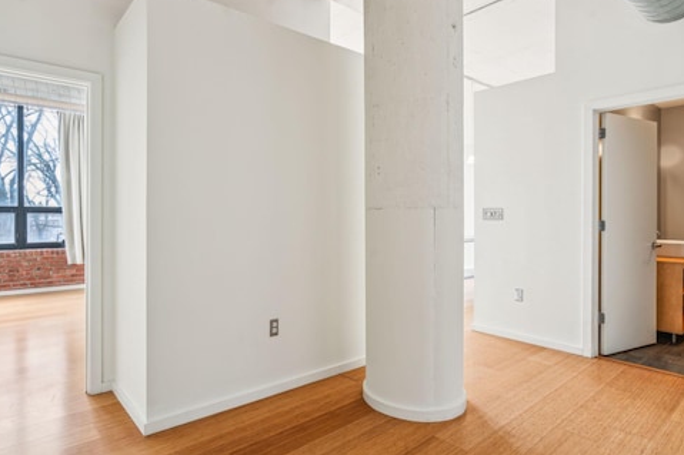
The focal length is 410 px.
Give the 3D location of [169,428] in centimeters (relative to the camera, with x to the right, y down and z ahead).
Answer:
(-100, 115, 232)

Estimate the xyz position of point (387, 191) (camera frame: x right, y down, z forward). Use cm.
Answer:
(27, -22, 256)

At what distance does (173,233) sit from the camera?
2323 millimetres

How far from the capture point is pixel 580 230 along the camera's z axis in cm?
381

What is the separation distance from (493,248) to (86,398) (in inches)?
150

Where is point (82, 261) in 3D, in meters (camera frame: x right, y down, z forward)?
(-4.08, 0.53, 6.12)

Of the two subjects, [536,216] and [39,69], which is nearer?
[39,69]

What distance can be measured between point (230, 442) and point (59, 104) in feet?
18.2

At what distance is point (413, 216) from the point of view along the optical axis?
250 cm

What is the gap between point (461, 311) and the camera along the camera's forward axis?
2.72 m

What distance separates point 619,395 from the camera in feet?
9.92

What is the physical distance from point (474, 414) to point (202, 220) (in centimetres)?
206

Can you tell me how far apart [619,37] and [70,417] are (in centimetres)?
491

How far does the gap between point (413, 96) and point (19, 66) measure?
95.0 inches

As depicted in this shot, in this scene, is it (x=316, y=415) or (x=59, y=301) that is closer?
(x=316, y=415)

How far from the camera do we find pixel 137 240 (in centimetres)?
234

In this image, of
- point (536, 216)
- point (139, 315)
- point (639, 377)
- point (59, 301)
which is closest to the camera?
point (139, 315)

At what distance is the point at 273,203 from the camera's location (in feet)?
9.15

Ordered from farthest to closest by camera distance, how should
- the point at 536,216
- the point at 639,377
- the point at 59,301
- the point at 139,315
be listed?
1. the point at 59,301
2. the point at 536,216
3. the point at 639,377
4. the point at 139,315

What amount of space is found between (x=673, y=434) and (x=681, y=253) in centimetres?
269

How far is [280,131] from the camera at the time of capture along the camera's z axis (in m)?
2.81

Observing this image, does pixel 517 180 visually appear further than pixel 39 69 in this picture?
Yes

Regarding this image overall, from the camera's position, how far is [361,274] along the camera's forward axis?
3379 mm
